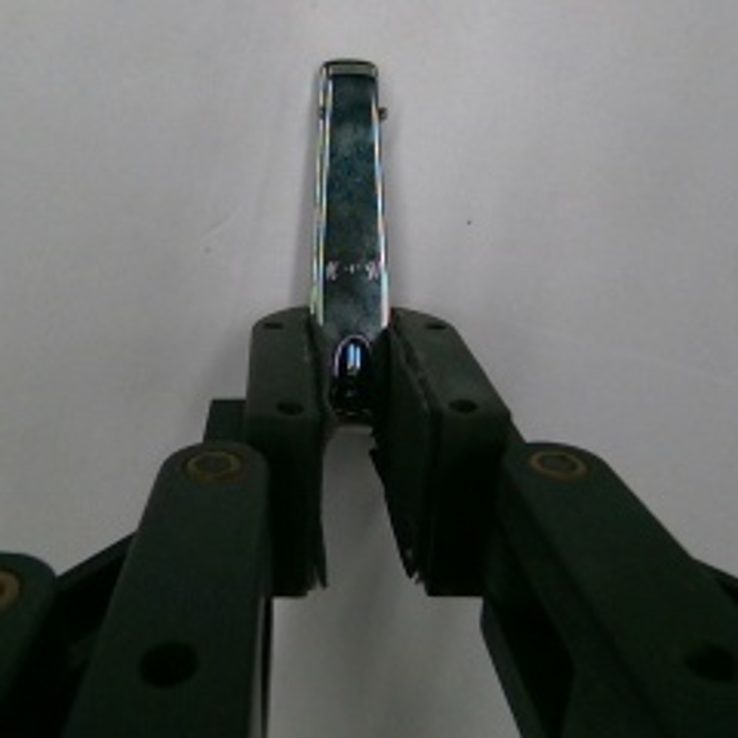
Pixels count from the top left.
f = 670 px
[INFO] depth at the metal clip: 0.10 m
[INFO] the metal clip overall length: 0.06 m
